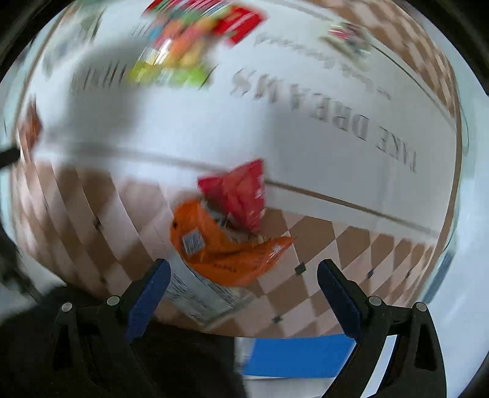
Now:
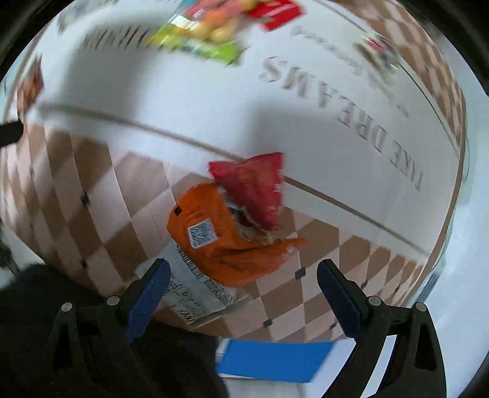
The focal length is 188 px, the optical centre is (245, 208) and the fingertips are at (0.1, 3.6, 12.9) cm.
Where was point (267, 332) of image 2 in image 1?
[278, 328]
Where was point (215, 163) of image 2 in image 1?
[202, 177]
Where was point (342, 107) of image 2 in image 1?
[317, 103]
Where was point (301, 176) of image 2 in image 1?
[285, 177]
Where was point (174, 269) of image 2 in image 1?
[180, 275]
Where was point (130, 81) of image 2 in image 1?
[119, 114]
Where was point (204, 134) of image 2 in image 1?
[190, 153]
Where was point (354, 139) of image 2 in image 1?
[334, 133]
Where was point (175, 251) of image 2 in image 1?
[180, 259]
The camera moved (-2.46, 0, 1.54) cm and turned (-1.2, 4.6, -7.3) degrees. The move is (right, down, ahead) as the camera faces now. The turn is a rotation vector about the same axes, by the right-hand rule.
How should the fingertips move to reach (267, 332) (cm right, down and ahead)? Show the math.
Match in image 1: (278, 328)
Lens distortion: significant, but it mostly cancels in the depth
Corrected for the turn = (278, 328) rotated by (1.2, -4.6, 7.3) degrees = (247, 324)
Shift in x = 247 − 267 = -20 px
Pixels from centre = 247 − 245 = 2 px
Depth = (focal length × move right − pixels from centre × move ahead) / shift = (188 × (-2.46) − 2 × 1.54) / (-20) = (-462.48 − 3.08) / (-20) = -465.56 / (-20) = 23.3 cm
Right of the camera ≈ 3.3 cm
Down from the camera ≈ 18.3 cm
From the fingertips = (right, down, depth) − fingertips = (3.3, 18.3, 23.3) − (0.1, 3.6, 12.9) = (3.2, 14.7, 10.4) cm
Between the fingers? no
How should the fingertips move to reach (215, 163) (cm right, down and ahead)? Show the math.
Match in image 1: (202, 177)
Lens distortion: small
Corrected for the turn = (202, 177) rotated by (1.2, -4.6, 7.3) degrees = (190, 166)
Shift in x = 190 − 215 = -25 px
Pixels from centre = 190 − 245 = -55 px
Depth = (focal length × move right − pixels from centre × move ahead) / shift = (188 × (-2.46) − (-55) × 1.54) / (-25) = (-462.48 − (-84.7)) / (-25) = -377.78 / (-25) = 15.1 cm
Right of the camera = (x − centre x) × depth / focal length = (215 − 245) × 15.1 / 188 = -2.4 cm
Down from the camera = (y − centre y) × depth / focal length = (163 − 208) × 15.1 / 188 = -3.6 cm
From the fingertips = (right, down, depth) − fingertips = (-2.4, -3.6, 15.1) − (0.1, 3.6, 12.9) = (-2.5, -7.2, 2.2) cm
Between the fingers? no
